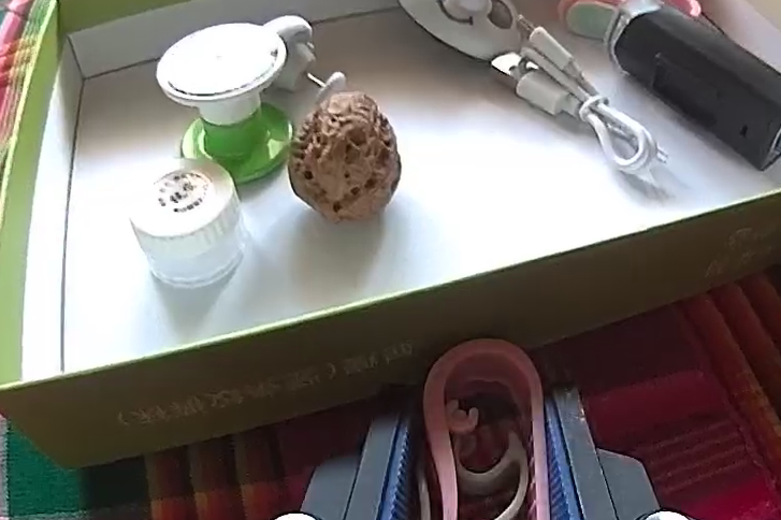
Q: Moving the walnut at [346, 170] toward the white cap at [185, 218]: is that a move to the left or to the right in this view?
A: left
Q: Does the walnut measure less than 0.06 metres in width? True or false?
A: true
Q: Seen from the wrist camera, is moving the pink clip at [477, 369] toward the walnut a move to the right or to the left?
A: left
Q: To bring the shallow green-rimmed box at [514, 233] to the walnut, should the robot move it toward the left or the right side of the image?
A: left
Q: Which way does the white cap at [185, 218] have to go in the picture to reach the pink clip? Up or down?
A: down
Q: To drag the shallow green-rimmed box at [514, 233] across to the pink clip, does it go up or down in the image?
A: down
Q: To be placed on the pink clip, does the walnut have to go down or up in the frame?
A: down
